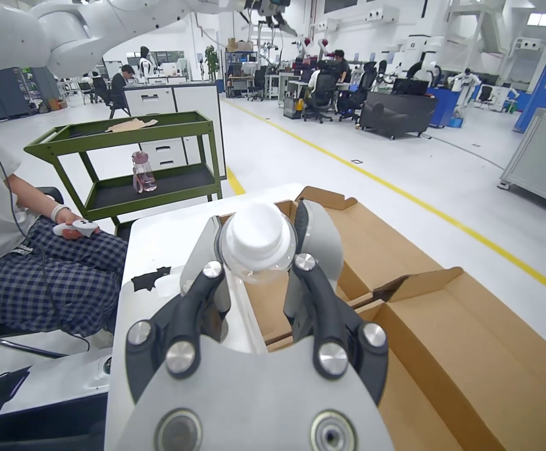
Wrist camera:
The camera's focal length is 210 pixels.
[request] What is the distance between the camera and the spot at (196, 319) in centimetres?
[reply] roughly 7 centimetres
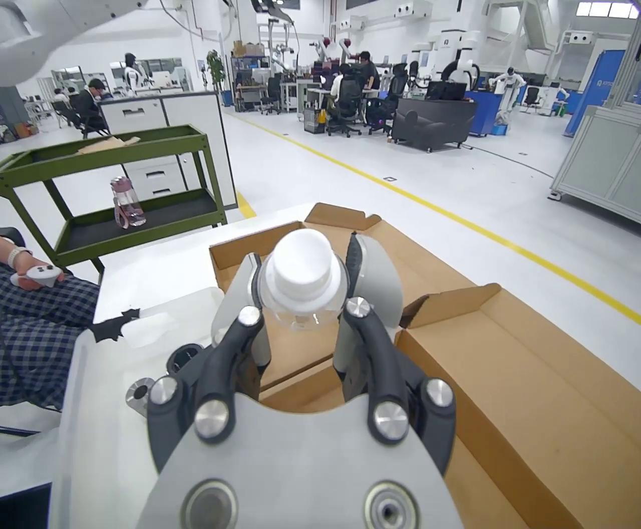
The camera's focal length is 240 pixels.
[request] What is the distance between the camera and the spot at (200, 144) in centimetres?
[reply] roughly 88 centimetres
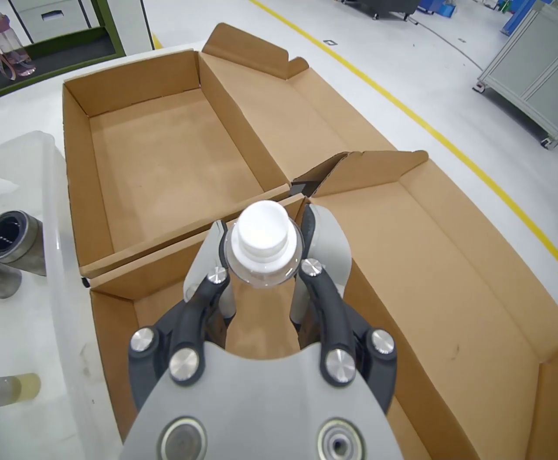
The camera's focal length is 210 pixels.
[request] What is the distance between the camera and the spot at (117, 264) in centimetres?
[reply] roughly 18 centimetres
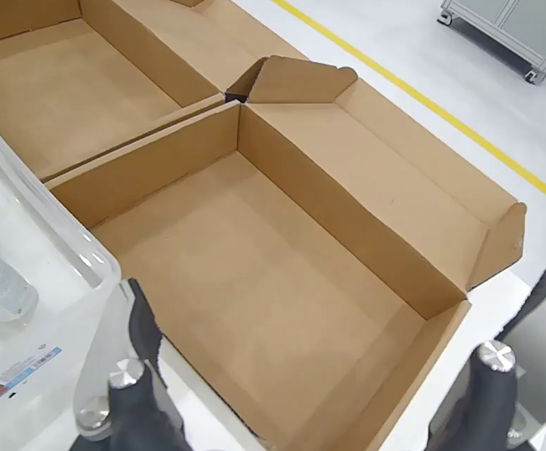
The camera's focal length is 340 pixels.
[request] What is the distance between the camera and the spot at (191, 328) in centimetres?
[reply] roughly 31 centimetres
